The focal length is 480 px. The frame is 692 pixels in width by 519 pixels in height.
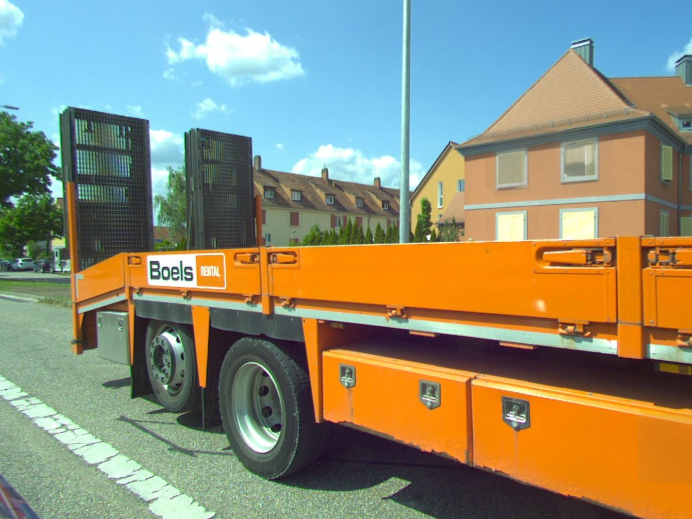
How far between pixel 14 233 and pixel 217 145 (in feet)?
256

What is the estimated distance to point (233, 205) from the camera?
721 centimetres

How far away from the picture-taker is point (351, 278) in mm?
2559

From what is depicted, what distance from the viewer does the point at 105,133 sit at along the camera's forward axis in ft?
20.2

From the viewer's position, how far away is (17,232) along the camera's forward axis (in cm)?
7126

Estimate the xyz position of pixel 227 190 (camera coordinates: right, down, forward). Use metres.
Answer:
(-1.70, -0.97, 7.11)

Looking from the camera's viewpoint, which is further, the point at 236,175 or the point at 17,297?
the point at 17,297

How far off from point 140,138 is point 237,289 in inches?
154

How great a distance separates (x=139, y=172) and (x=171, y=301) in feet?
9.23

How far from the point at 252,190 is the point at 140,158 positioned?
169 cm

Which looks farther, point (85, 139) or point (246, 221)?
point (246, 221)

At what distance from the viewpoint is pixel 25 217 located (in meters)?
62.3

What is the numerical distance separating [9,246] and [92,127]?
261 feet

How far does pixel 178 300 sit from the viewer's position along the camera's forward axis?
13.4ft

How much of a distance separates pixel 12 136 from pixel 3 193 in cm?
377

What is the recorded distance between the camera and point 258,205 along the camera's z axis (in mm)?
7395

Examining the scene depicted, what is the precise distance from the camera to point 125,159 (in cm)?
622

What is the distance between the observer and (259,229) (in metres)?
7.39

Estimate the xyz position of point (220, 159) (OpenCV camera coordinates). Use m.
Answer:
(-1.80, -1.40, 7.10)

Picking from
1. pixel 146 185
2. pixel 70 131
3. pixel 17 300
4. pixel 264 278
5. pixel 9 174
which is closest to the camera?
pixel 264 278

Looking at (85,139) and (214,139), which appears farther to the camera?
(214,139)

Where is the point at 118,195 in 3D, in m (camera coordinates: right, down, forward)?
(-2.78, -0.76, 6.17)

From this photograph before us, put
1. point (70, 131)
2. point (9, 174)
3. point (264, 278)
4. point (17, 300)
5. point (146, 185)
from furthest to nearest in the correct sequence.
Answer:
point (9, 174) → point (17, 300) → point (146, 185) → point (70, 131) → point (264, 278)
